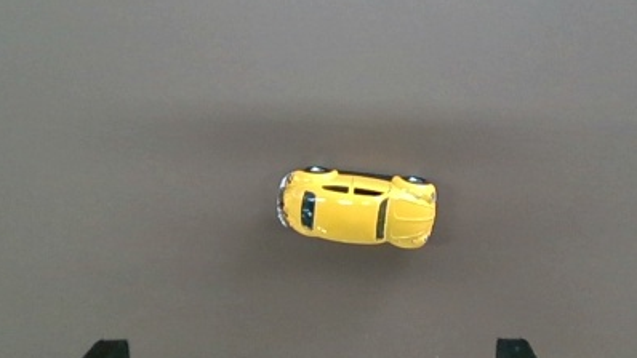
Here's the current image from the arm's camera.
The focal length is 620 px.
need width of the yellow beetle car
Around 4.8 centimeters.
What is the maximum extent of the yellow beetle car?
Around 10.8 centimeters.
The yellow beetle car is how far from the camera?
Around 41.3 centimeters.
